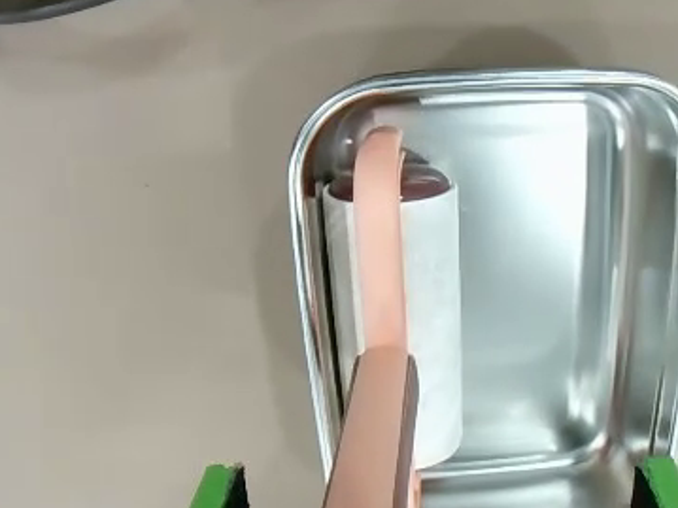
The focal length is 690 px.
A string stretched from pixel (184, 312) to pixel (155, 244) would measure 3 centimeters.
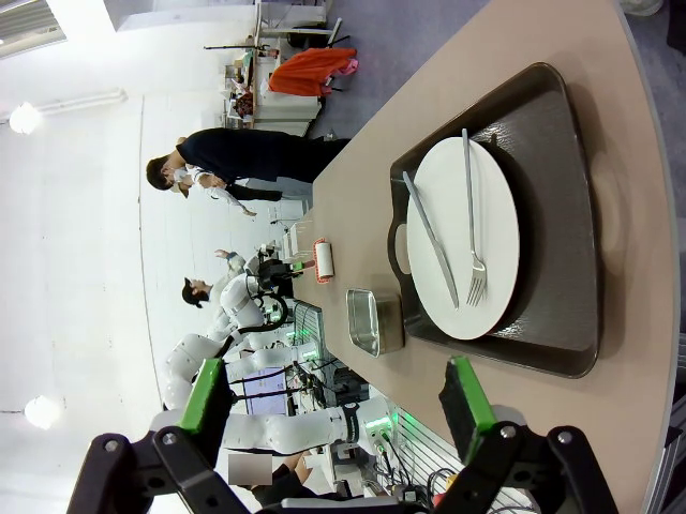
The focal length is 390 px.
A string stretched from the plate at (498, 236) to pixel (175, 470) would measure 40 centimeters.
